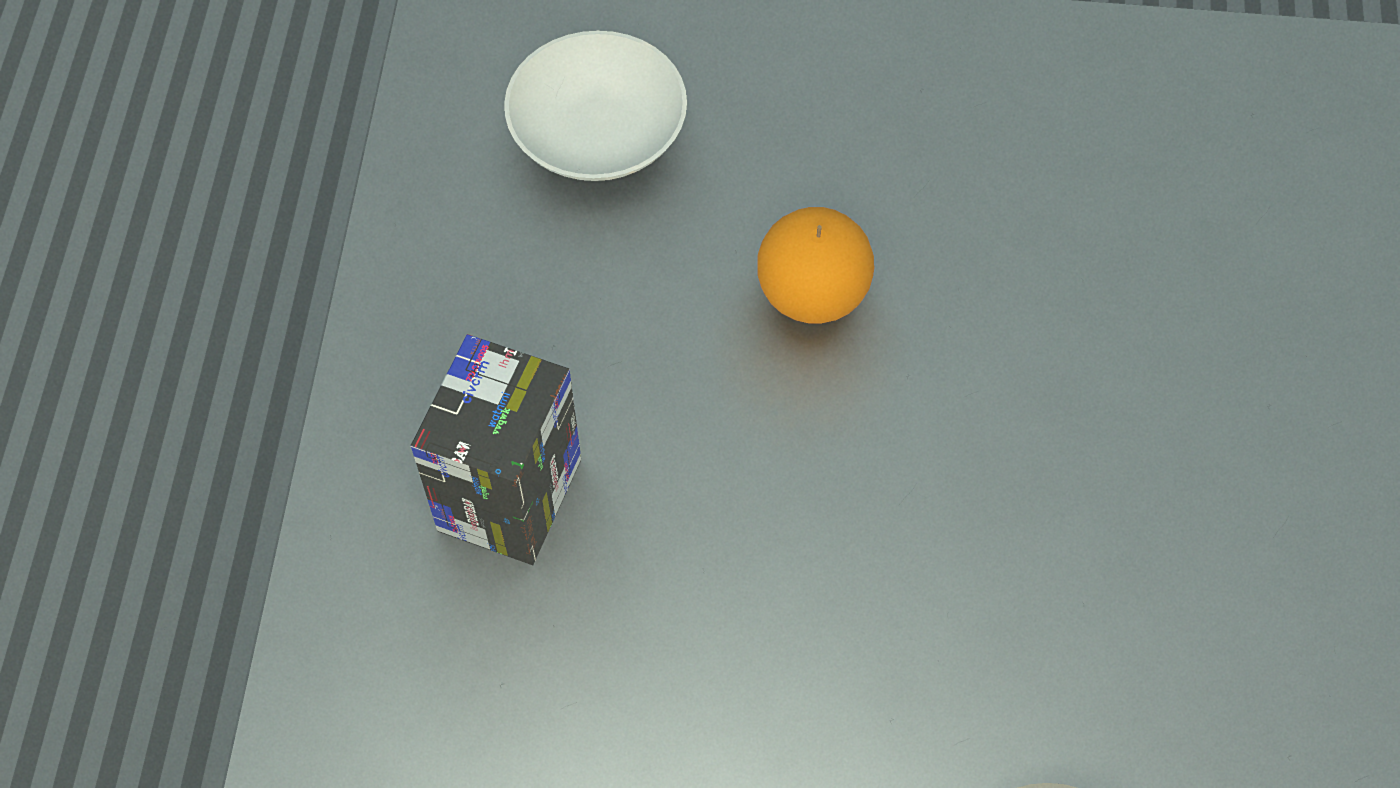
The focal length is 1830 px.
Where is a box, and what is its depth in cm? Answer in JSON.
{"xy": [498, 448], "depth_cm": 101.2}
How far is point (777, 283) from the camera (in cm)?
114.4
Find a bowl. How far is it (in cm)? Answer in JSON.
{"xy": [595, 105], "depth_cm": 126.5}
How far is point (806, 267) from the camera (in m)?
1.133
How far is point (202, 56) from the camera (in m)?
2.095
